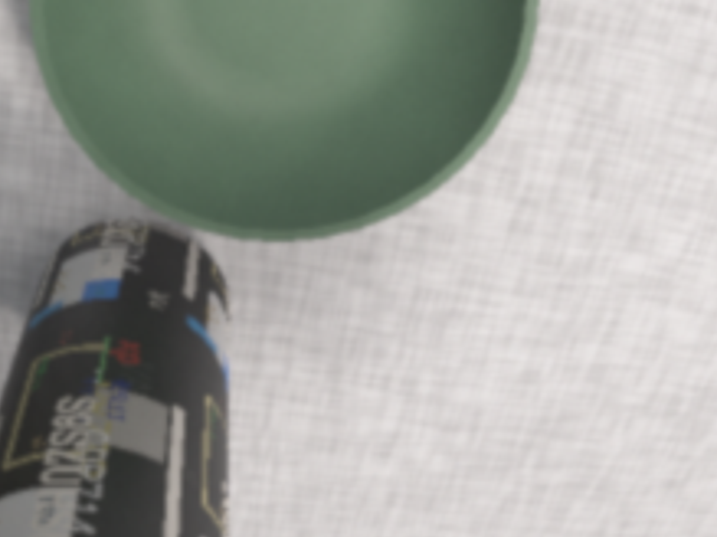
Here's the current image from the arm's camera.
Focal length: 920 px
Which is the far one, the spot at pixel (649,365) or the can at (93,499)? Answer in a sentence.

In terms of distance to the camera, between the spot at pixel (649,365) and the can at (93,499) the larger belongs to the spot at pixel (649,365).

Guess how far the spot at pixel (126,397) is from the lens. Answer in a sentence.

The spot at pixel (126,397) is at a depth of 17 cm.

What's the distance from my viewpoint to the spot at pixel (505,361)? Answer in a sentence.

The image puts the spot at pixel (505,361) at a depth of 28 cm.

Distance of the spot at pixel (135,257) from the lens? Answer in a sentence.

From where the picture was taken, the spot at pixel (135,257) is about 22 cm away.

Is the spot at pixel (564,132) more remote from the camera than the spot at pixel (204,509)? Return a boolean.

true

